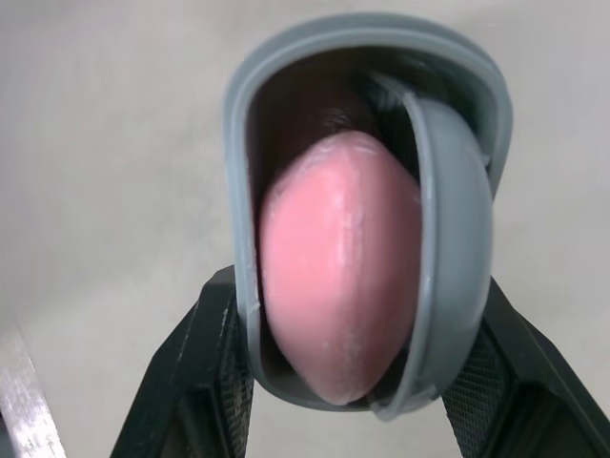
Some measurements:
lens-to-point (278,168) distance: 6.4 cm
direct distance point (456,414)–point (211,330): 5.0 cm
camera-to-point (211,441) distance: 6.1 cm
point (456,414) depth estimate: 7.2 cm
